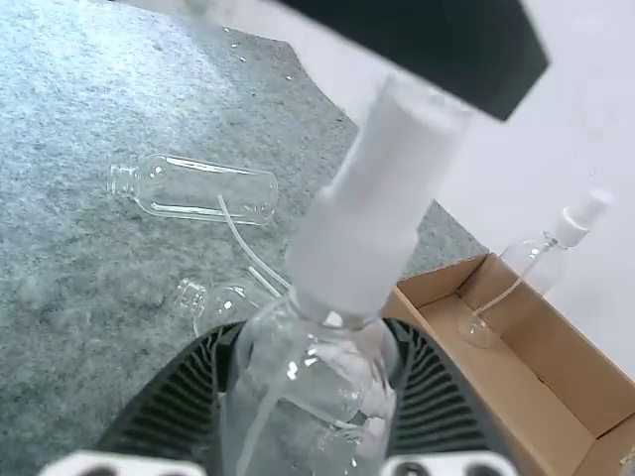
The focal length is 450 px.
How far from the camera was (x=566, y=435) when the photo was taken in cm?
32.5

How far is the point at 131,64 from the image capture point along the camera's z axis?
1.494 feet

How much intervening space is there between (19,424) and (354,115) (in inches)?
20.90

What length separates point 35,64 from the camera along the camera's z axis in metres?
0.38

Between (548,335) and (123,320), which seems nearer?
(123,320)

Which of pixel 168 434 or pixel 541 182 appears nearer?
pixel 168 434

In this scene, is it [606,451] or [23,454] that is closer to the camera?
[23,454]

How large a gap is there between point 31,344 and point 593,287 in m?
0.46

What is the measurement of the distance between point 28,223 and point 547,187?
44.5 centimetres

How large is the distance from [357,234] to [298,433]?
51 mm

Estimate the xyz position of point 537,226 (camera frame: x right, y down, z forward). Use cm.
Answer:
(21.8, -1.2, 46.7)

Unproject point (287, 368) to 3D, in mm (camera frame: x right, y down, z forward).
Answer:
(-9, 30, 104)

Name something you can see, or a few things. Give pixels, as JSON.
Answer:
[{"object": "clear bottle", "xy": [298, 416]}]

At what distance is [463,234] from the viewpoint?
0.51 meters

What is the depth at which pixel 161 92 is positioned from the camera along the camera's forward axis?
1.444 ft

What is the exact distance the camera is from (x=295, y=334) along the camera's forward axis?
105 millimetres

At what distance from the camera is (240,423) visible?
106 millimetres

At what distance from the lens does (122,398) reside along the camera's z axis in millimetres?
207
